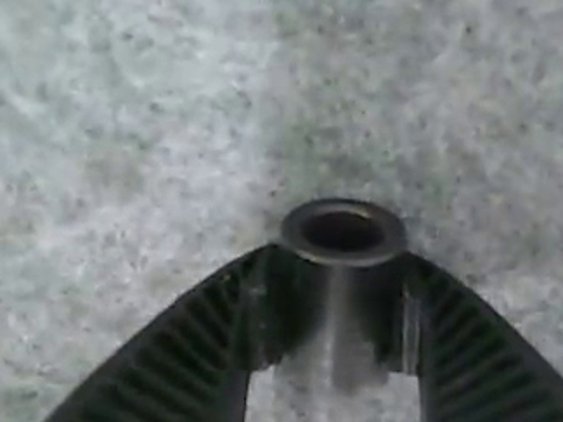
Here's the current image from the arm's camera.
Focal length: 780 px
How far does the spot at (227, 14) lie from the point of view of this shot? Give it in cm. Roughly is fine. 11 centimeters
What is the depth value of the spot at (454, 298)? Give it in cm. Roughly is fine. 11 centimeters
What is the distance between the camera and the spot at (397, 236)? Give it in cm. Roughly is fine. 11 centimeters
What distance is the spot at (224, 204) from the camera at? Give it in cm. Roughly is fine. 13 centimeters
What's the depth to the spot at (309, 270)? Give it in cm. Roughly is fine. 11 centimeters
